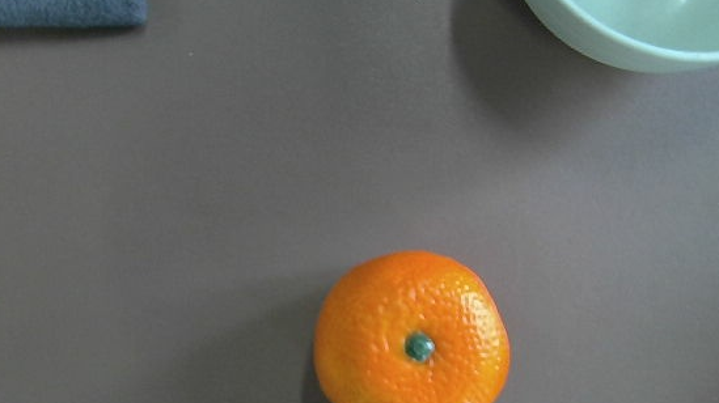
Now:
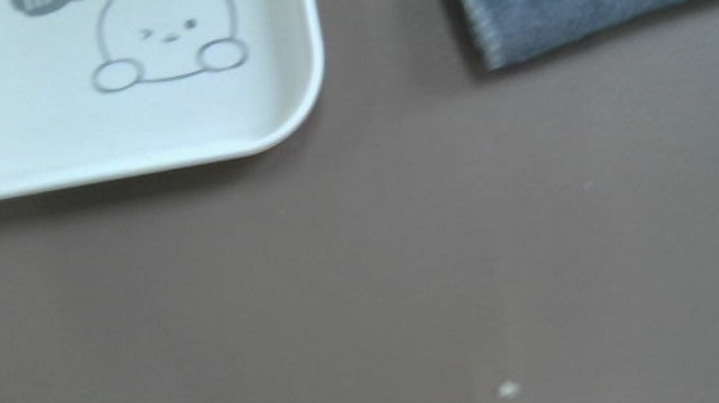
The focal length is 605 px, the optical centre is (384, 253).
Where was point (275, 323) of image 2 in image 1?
out of view
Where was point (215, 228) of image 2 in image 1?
out of view
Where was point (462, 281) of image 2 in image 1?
out of view
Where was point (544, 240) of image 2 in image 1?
out of view
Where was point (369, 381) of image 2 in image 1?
out of view
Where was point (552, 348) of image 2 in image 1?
out of view
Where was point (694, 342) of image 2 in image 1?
out of view
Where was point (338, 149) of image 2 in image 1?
out of view
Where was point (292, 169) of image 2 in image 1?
out of view
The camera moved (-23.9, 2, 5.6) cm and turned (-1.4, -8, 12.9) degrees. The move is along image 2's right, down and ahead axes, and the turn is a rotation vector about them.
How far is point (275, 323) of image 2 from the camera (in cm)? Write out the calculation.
In image 1: out of view, so can't triangulate
Depth by eye ~ 22.4 cm
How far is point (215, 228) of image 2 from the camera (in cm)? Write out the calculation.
In image 1: out of view, so can't triangulate
Depth by eye ~ 22.9 cm
